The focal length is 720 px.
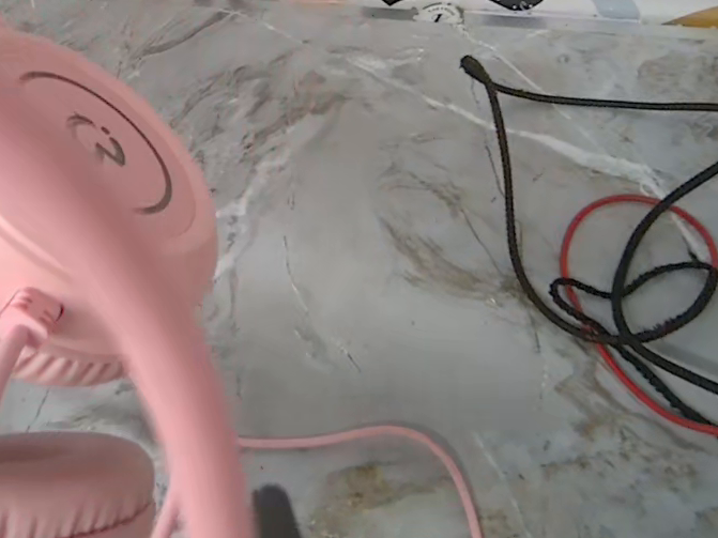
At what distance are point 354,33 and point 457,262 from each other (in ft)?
0.717

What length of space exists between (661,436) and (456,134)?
200 mm

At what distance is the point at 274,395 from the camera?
1.314 ft

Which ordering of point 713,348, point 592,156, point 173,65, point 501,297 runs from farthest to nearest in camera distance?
1. point 173,65
2. point 592,156
3. point 501,297
4. point 713,348

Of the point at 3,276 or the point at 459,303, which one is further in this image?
the point at 459,303

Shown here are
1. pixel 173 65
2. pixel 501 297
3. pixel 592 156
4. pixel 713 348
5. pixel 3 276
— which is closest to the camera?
pixel 3 276

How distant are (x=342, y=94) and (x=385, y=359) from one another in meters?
0.202

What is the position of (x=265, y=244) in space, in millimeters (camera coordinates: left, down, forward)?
(61, -16, 457)

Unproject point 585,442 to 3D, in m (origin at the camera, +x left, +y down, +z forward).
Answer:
(-0.096, 0.067, 0.363)

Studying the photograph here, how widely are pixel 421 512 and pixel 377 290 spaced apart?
112 millimetres

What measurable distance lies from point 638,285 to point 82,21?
1.758ft

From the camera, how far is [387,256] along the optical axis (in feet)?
1.425

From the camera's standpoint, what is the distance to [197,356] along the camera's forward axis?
0.062 metres

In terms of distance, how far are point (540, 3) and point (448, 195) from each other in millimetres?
192

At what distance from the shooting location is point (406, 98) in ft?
1.647

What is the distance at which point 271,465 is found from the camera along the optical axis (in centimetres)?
38.1

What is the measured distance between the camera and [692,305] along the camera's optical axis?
379 mm

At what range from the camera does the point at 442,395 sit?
15.17 inches

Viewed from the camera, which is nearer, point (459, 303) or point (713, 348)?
point (713, 348)

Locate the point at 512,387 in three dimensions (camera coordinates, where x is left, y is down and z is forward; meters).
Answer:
(-0.069, 0.049, 0.381)

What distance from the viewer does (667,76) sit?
468mm

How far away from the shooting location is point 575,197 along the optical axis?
1.419 feet
